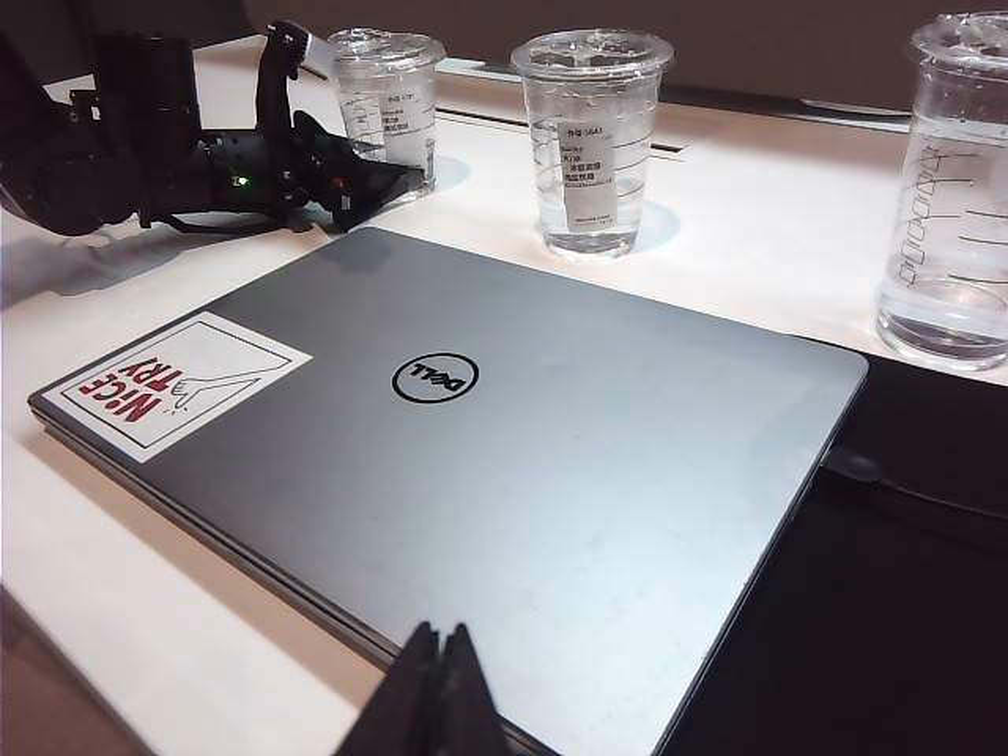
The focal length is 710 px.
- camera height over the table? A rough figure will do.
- The lens's height over the table is 21 centimetres.
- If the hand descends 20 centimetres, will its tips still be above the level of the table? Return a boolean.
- False
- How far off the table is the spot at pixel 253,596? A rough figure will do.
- Relative to the table, the height of the spot at pixel 253,596 is 0 centimetres.
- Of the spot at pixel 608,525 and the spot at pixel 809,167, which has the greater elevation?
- Of the spot at pixel 608,525 and the spot at pixel 809,167, the spot at pixel 608,525 is higher.
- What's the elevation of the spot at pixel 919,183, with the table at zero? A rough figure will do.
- Measured up from the table, the spot at pixel 919,183 is at 9 centimetres.
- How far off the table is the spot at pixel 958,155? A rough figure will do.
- The spot at pixel 958,155 is 10 centimetres above the table.
